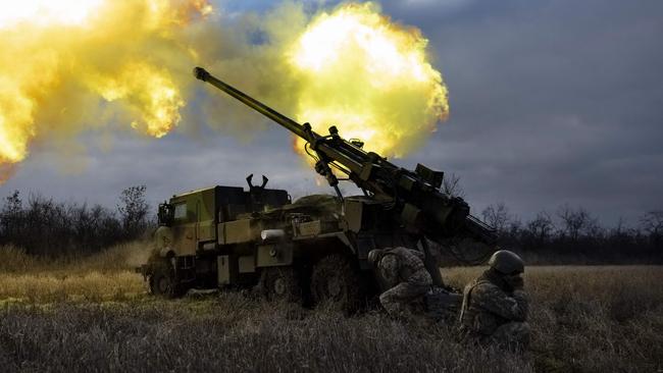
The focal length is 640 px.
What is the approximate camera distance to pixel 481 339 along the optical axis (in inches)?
249

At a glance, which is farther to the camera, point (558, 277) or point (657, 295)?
point (558, 277)

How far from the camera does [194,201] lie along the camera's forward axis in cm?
1547

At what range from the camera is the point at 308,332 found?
22.3 feet

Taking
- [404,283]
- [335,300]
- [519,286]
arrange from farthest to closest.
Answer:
[335,300]
[404,283]
[519,286]

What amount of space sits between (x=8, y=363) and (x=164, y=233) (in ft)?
36.7

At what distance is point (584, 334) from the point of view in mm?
8406

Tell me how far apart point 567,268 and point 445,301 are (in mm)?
21309

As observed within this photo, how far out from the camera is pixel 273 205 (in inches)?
606

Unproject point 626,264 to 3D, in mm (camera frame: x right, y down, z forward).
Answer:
(16715, 4417, 36312)

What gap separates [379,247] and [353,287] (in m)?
0.90

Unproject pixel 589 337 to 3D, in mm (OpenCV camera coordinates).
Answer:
(3284, 1931, 8180)

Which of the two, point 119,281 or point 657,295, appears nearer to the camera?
point 657,295

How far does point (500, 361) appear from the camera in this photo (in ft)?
17.8

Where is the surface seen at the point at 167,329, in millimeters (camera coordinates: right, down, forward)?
(-1849, 1619, 7246)

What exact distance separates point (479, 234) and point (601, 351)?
406 centimetres

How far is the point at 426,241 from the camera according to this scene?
1224cm

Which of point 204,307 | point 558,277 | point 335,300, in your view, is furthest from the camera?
point 558,277

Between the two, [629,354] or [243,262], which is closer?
[629,354]

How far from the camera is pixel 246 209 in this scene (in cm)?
1475

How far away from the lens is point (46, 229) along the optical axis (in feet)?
121

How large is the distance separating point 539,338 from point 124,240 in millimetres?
32655

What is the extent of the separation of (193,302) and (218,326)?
22.2 feet
